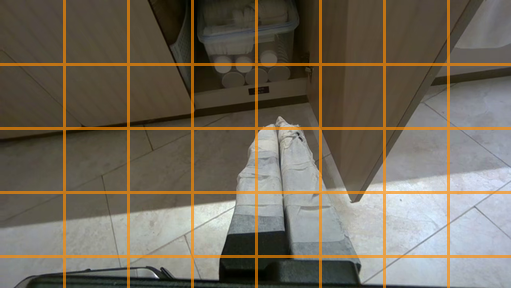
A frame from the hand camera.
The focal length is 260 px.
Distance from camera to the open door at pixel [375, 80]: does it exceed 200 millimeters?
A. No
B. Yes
B
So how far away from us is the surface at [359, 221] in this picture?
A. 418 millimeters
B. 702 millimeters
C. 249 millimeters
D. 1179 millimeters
B
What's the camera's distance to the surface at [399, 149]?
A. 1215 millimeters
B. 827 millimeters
B
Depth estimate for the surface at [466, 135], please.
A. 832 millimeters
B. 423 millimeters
A
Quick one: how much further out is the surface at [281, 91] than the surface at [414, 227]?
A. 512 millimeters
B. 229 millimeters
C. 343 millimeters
B
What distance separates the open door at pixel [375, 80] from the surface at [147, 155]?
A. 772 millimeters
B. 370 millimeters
A
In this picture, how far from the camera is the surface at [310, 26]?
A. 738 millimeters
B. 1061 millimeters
A
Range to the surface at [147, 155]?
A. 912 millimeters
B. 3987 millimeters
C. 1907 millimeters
A
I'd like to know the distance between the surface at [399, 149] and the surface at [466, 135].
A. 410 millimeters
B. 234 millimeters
B
